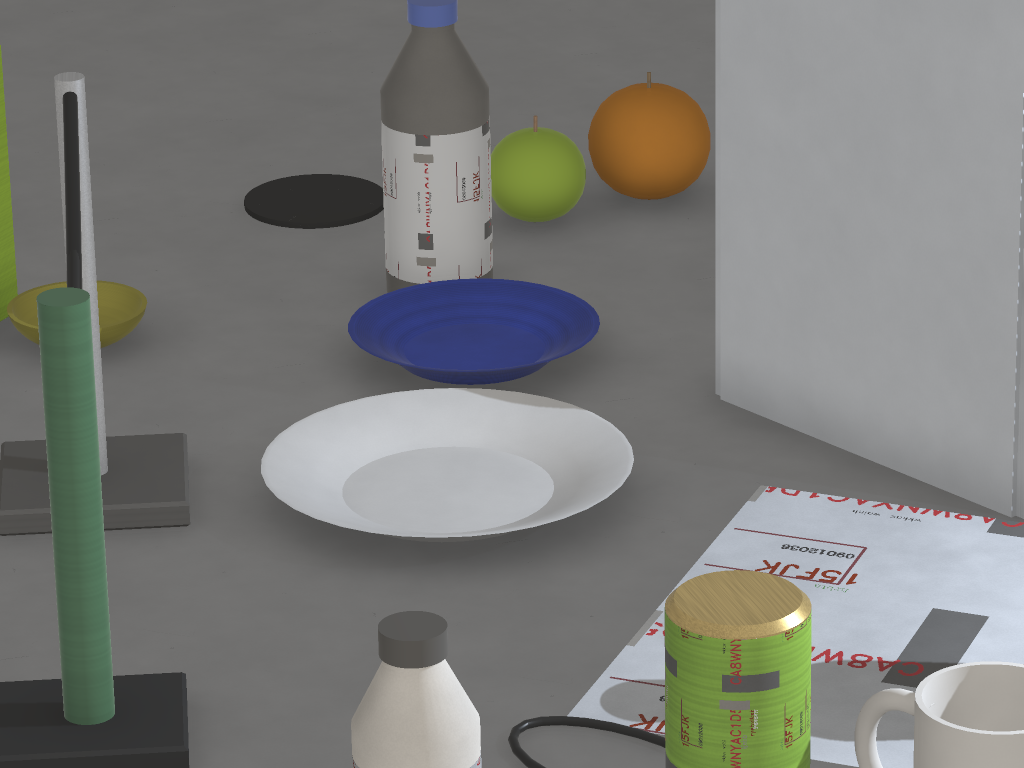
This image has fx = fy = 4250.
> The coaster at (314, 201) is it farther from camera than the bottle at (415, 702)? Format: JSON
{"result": true}
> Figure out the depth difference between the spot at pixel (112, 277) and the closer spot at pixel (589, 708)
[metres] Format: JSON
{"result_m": 0.56}
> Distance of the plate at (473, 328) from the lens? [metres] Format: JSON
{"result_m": 2.54}
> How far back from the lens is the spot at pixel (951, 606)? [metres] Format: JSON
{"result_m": 2.18}
